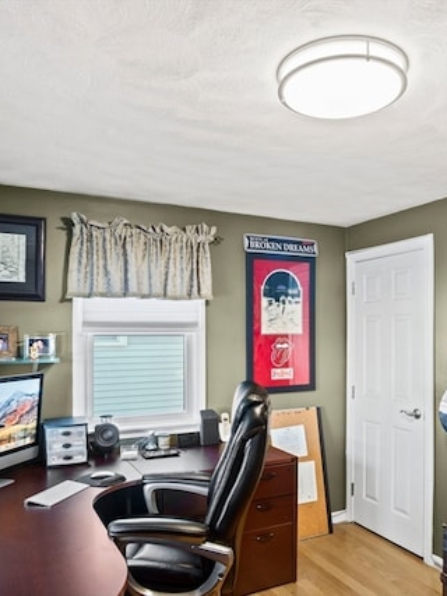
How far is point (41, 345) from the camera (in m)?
2.90
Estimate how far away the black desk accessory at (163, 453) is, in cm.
299.4
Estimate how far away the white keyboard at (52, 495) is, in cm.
224.5
